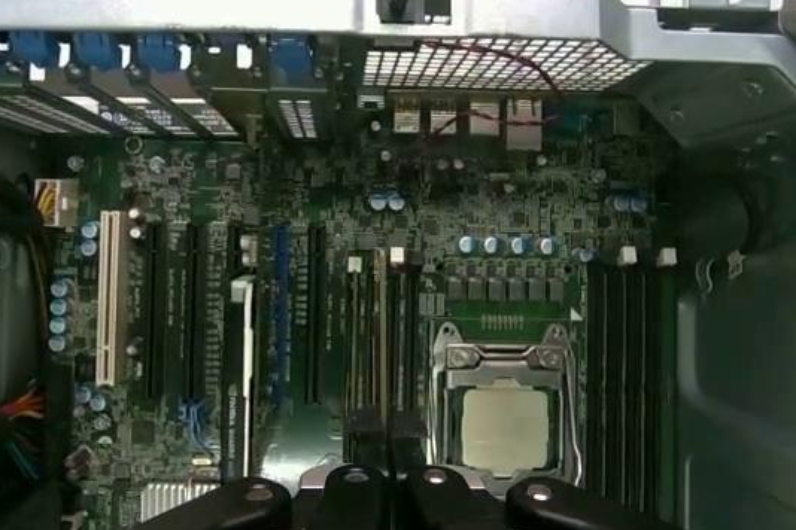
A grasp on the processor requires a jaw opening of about 1.7 inches.
